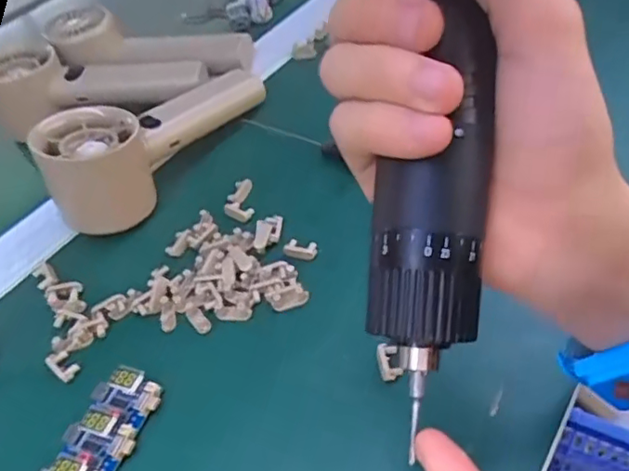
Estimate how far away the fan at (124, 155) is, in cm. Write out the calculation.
Edges: (27, 147), (265, 91)
Real size ≈ 16.0 cm
Size in the image = sqrt((265 - 27)^2 + (147 - 91)^2) = 244 px
Focal length ≈ 570 px
Depth = focal length * real size / size in the image = 570 * 16.0 / 244 = 37.4 cm
